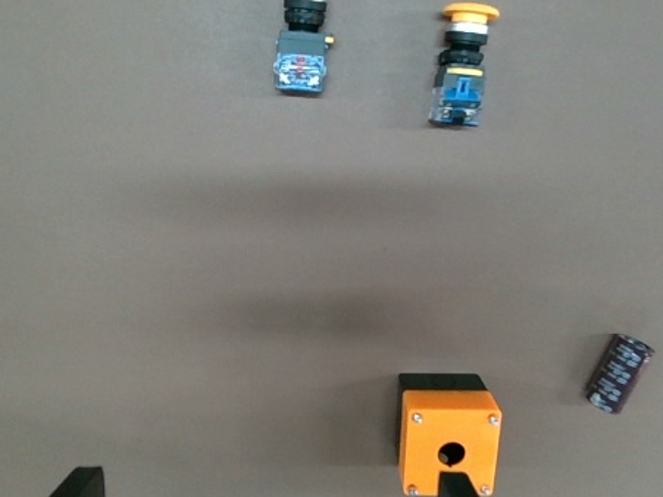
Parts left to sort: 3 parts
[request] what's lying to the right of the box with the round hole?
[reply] a dark cylindrical capacitor
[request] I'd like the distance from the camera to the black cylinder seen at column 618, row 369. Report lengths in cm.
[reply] 46.7
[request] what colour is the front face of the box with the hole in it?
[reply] The front face of the box is orange.
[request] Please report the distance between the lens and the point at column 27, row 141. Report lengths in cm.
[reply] 43.5
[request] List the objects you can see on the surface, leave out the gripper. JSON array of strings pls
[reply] ["push button switch with black top", "push button switch with mushroom head", "control box with a round hole", "cylindrical capacitor"]
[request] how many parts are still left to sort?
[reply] There are 3 parts left to sort.
